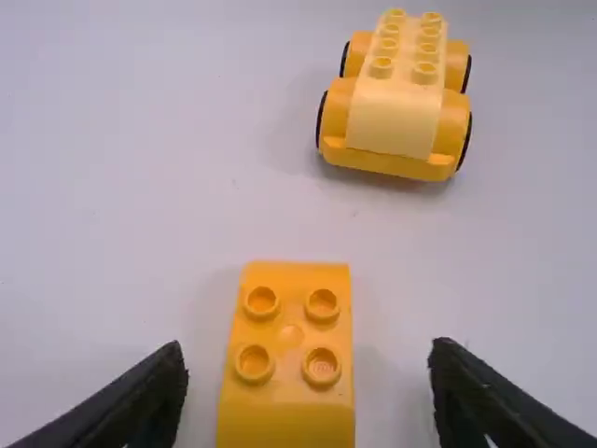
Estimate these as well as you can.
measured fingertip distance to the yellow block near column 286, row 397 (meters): 0.013
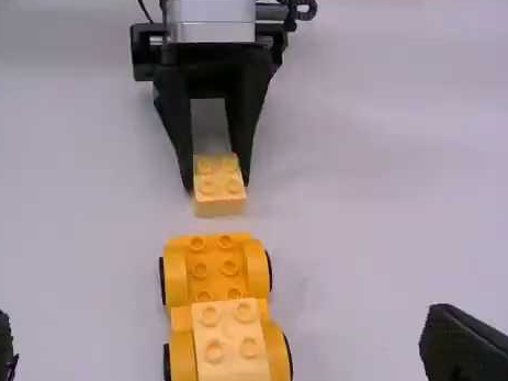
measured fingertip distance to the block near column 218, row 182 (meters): 0.186
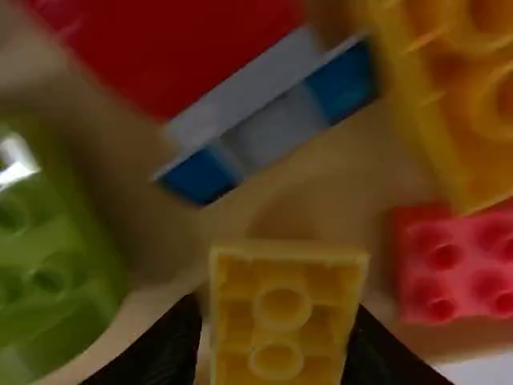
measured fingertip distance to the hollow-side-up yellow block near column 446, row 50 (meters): 0.079
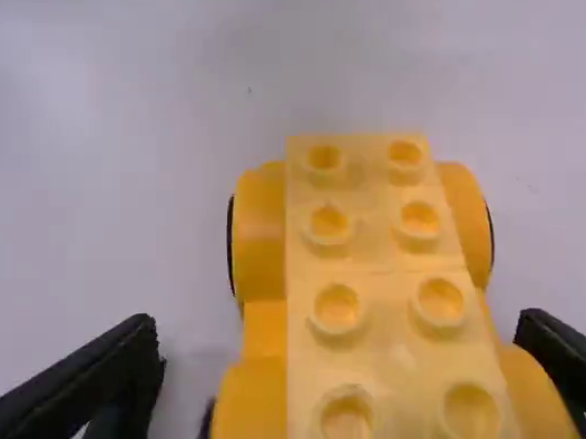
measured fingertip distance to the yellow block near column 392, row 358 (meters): 0.031
